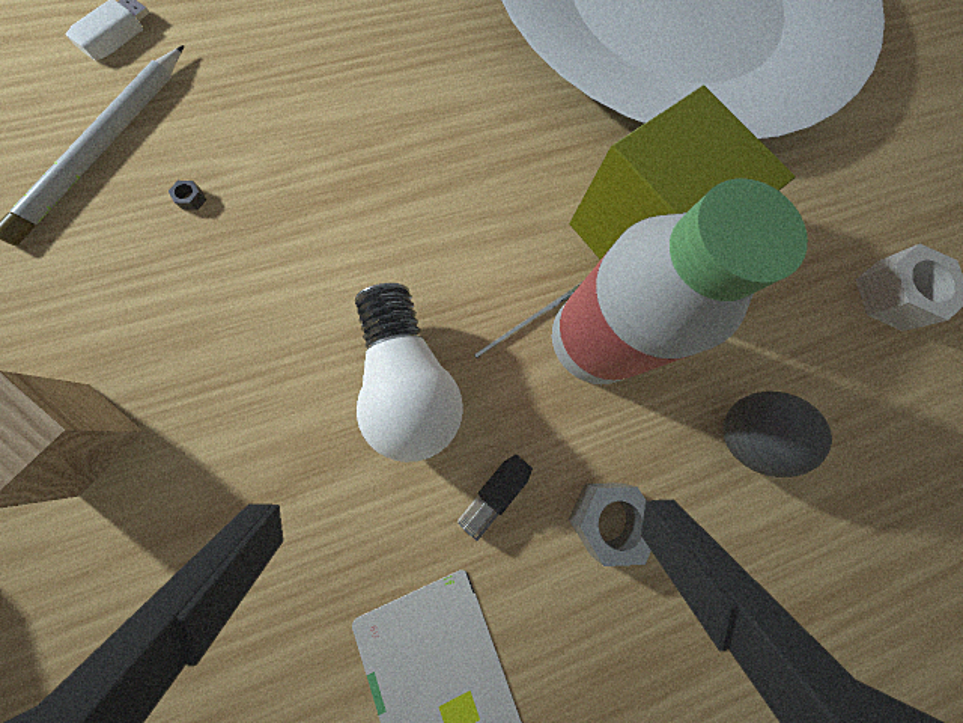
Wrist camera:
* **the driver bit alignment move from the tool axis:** 3.1 cm right / 3.4 cm up.
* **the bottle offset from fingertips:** 6.3 cm right / 5.6 cm up / 2.9 cm forward.
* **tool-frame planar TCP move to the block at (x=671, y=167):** 8.7 cm right / 10.2 cm up.
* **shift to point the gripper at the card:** 1.5 cm left / 10.4 cm down.
